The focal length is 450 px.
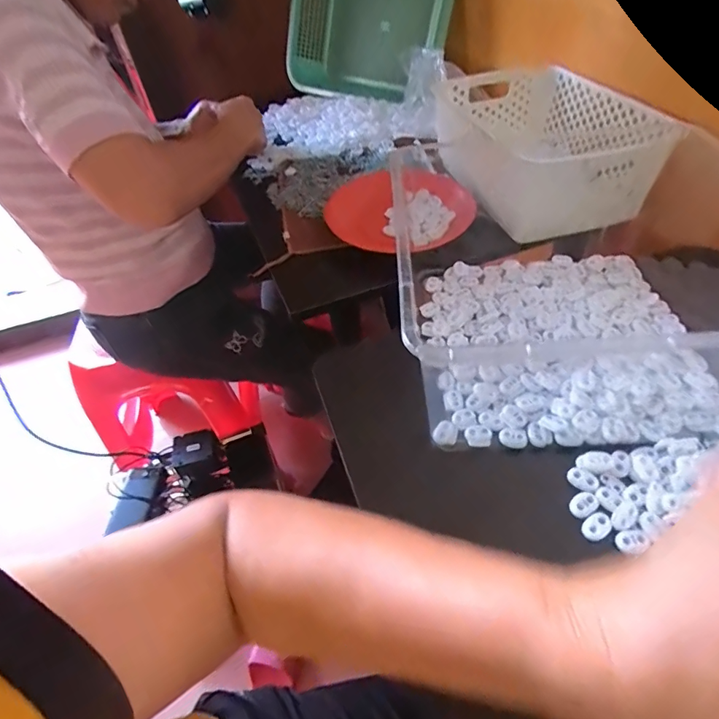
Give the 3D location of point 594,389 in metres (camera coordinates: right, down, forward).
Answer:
(0.203, 0.026, 0.390)

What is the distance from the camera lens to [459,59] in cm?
94.4

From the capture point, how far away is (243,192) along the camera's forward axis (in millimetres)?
795

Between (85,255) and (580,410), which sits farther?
(85,255)

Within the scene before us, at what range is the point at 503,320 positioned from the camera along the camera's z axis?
1.514ft

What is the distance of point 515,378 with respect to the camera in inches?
16.23

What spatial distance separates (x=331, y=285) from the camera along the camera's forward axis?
2.155 feet

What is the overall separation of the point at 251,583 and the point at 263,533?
2.8 cm

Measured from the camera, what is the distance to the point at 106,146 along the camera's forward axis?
51.4 centimetres

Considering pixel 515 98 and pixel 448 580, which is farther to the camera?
pixel 515 98

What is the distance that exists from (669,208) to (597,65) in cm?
53.1

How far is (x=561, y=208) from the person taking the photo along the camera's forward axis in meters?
0.523

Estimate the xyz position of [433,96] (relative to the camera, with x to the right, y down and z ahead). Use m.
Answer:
(0.116, -0.411, 0.706)

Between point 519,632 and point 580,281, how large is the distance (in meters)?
0.418

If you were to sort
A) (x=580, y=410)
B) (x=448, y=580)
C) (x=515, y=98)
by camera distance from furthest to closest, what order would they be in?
1. (x=515, y=98)
2. (x=580, y=410)
3. (x=448, y=580)

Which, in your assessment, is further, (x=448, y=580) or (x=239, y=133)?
(x=239, y=133)

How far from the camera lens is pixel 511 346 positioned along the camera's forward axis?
0.438 metres

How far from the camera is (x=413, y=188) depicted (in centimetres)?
69.4

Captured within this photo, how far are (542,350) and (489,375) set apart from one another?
5.9 centimetres

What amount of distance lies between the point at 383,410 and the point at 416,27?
118.6cm

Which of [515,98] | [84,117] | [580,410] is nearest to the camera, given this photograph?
[580,410]

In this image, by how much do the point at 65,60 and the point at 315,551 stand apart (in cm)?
56.0

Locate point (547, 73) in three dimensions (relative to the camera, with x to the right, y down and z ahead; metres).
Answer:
(0.296, -0.451, 0.712)
